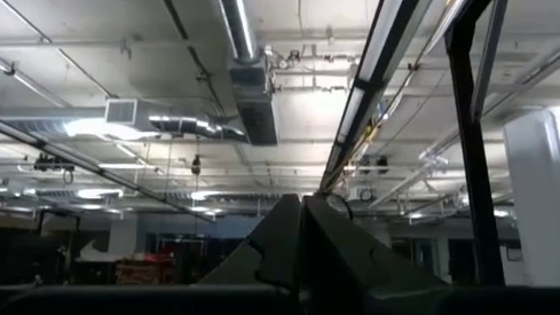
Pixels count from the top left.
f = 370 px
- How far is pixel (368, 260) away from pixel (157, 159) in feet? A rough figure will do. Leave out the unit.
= 14
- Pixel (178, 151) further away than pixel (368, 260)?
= yes
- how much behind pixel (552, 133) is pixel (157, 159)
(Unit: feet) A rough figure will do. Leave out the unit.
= 5
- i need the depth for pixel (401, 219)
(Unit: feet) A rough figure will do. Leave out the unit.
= 14
